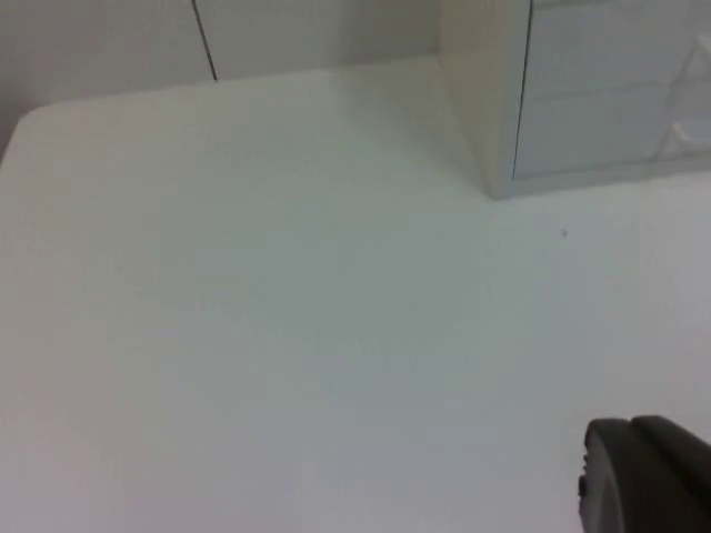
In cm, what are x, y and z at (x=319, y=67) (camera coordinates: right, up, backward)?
(-4.5, 23.6, -76.1)

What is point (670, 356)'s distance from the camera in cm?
46.8

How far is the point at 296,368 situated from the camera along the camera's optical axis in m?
0.487

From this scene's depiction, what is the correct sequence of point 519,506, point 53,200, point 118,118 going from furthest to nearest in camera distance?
point 118,118
point 53,200
point 519,506

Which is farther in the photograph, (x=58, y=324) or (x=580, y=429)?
(x=58, y=324)

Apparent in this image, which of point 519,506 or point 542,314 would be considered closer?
point 519,506

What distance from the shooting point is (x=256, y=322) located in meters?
0.519

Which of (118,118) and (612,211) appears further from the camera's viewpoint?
(118,118)

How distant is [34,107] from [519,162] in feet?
1.758

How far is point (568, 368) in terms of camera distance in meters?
0.469

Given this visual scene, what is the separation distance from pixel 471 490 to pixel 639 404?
0.414 feet

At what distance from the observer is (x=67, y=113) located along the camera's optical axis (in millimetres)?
743

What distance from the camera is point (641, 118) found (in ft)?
1.783

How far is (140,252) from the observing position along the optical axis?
22.96 inches

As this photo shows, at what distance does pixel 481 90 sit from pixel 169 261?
11.71 inches

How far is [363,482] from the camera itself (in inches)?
16.68

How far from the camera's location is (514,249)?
21.64 inches

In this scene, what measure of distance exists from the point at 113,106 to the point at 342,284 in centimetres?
38.1

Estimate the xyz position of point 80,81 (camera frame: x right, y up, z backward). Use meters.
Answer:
(-0.302, 0.214, -0.744)

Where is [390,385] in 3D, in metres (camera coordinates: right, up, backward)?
(0.021, -0.074, -0.470)

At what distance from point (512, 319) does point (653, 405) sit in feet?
0.360

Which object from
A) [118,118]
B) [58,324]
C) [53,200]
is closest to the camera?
[58,324]

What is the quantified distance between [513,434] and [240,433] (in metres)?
0.178
